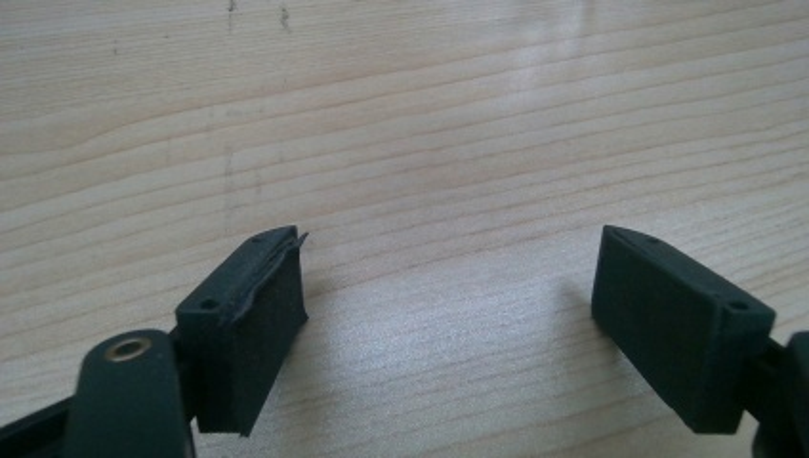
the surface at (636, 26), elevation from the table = 0.0 cm
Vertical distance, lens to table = 10.8 cm
